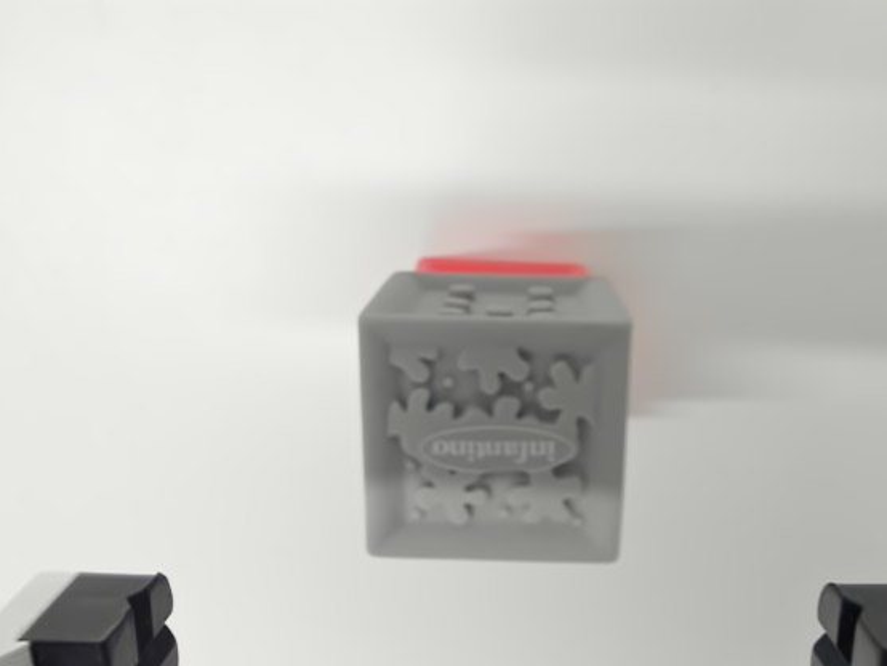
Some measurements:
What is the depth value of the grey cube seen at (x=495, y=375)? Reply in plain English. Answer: The grey cube seen at (x=495, y=375) appears at a camera distance of 16.4 centimetres.
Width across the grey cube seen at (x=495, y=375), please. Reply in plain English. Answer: In reality, the grey cube seen at (x=495, y=375) is 5.4 centimetres wide.
